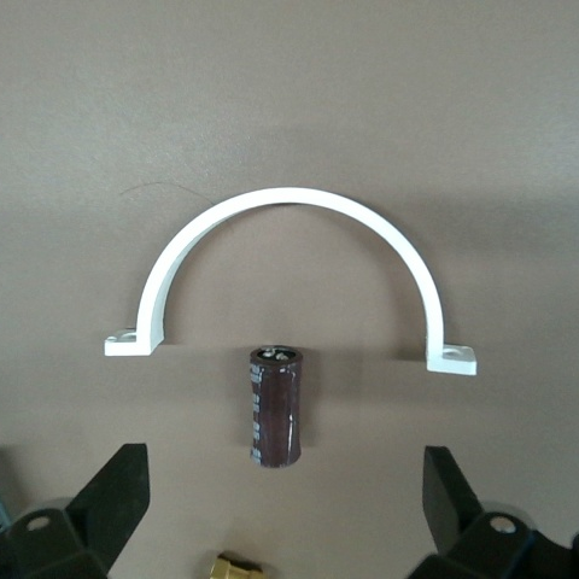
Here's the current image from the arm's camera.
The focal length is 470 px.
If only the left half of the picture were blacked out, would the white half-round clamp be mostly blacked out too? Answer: yes
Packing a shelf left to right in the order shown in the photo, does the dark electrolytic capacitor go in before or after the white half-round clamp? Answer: after
